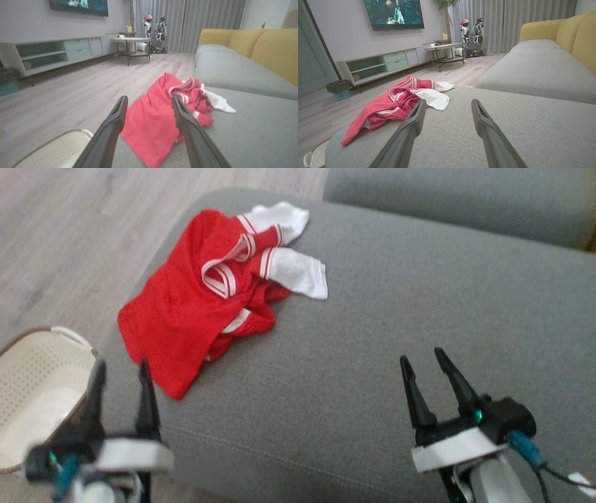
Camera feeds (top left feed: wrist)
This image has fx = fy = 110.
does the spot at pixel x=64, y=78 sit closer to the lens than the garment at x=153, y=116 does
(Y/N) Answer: N
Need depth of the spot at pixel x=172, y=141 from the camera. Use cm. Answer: 22.9 centimetres
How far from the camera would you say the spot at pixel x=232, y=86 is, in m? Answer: 0.627 metres
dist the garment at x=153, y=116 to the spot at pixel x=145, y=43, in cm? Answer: 336.5 centimetres
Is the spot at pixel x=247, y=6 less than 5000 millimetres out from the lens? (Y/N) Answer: Y
